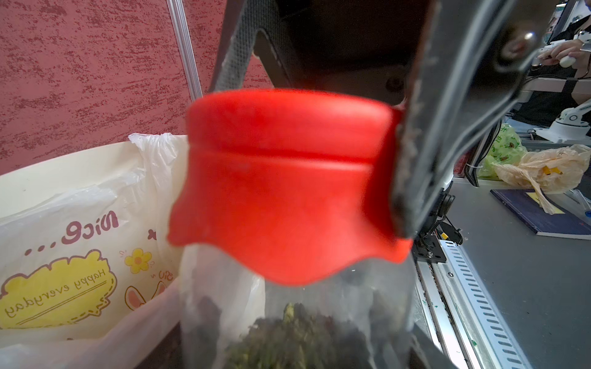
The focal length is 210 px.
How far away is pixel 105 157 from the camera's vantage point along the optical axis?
258 millimetres

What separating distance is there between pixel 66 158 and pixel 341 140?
32.9cm

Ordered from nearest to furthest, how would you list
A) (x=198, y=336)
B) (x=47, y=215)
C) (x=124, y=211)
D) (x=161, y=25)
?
1. (x=198, y=336)
2. (x=47, y=215)
3. (x=124, y=211)
4. (x=161, y=25)

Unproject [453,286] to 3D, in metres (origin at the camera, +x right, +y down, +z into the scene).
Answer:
(0.327, 0.197, 0.421)

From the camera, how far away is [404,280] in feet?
0.201

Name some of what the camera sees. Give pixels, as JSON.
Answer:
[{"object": "red lid", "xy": [285, 179]}, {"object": "held jar", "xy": [297, 326]}]

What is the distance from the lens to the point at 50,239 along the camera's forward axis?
0.205 metres

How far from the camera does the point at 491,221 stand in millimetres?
568

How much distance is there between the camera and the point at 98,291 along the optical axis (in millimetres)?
240

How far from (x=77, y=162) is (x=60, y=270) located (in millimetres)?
112

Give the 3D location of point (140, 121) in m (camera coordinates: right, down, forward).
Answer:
(-0.439, -0.165, 0.596)

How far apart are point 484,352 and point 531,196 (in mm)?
565

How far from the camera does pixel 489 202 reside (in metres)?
0.637

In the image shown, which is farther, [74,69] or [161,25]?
[161,25]

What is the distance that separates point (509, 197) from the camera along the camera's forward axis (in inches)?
25.05

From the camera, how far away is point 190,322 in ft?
0.204

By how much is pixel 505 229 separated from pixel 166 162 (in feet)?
2.588

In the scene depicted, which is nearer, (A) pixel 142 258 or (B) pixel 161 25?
(A) pixel 142 258
